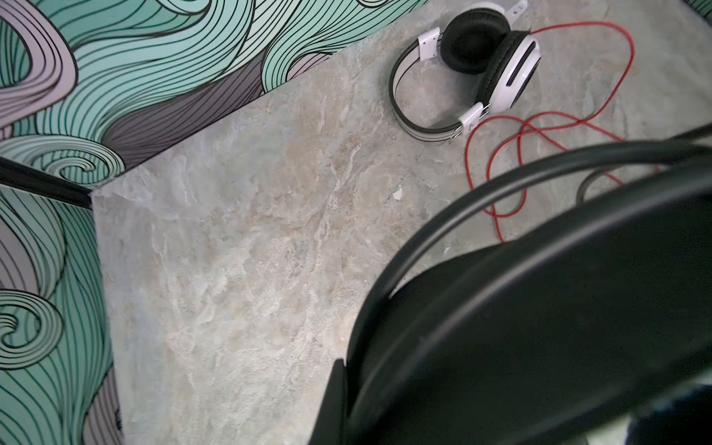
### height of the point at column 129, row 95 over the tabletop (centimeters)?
9.6

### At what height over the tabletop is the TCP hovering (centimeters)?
29.4

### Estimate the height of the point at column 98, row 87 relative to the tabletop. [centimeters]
12.7

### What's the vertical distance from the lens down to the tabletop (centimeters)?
39.6

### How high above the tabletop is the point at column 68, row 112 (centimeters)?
11.9

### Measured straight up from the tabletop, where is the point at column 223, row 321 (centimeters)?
0.0

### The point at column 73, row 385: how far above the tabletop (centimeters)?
2.1

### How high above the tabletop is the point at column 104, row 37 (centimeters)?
17.2

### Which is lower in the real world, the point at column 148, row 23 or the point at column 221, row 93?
point at column 221, row 93

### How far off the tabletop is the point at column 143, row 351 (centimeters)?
0.0

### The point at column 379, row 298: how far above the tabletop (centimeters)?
31.5

